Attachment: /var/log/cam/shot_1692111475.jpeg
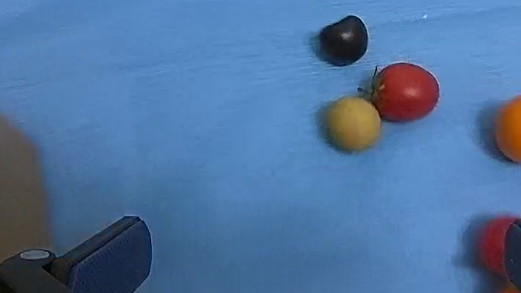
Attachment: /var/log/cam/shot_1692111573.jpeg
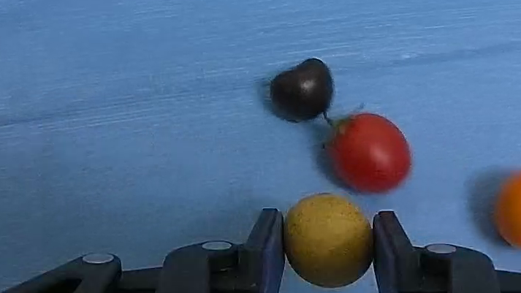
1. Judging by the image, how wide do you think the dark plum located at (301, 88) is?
1.1 in.
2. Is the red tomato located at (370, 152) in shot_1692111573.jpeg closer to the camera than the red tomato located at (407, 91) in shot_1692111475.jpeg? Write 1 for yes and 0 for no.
1
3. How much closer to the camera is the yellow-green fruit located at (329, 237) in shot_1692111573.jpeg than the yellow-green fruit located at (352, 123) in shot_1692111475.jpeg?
5.2 in.
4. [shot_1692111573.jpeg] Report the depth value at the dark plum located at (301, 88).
8.5 in.
